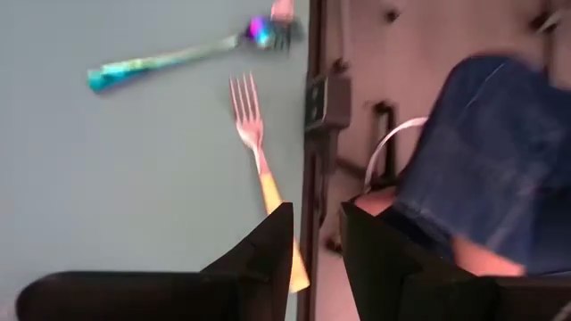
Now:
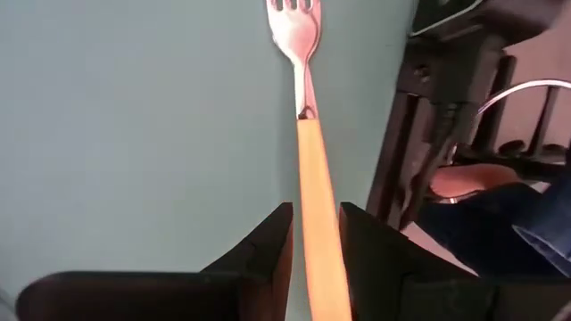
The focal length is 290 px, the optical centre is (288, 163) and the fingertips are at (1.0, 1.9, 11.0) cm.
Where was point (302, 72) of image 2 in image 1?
[257, 151]
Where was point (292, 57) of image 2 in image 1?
[251, 145]
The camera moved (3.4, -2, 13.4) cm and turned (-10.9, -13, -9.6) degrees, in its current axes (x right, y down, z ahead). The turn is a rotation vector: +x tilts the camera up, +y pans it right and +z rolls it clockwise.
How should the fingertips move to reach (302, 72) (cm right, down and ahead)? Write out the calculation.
In image 1: (257, 151)
Lens distortion: small, but the point shifts too little to triangulate reliably
Estimated depth ≈ 12.9 cm
Right of the camera = (x − centre x) × depth ÷ focal length = (302 − 288) × 12.9 ÷ 290 = 0.6 cm
Down from the camera = (y − centre y) × depth ÷ focal length = (72 − 163) × 12.9 ÷ 290 = -4.0 cm
Offset = (right, down, depth) − fingertips = (0.6, -4.0, 12.9) − (1.0, 1.9, 11.0) = (-0.4, -5.9, 1.9) cm
Would the fingertips close on that exact spot? no
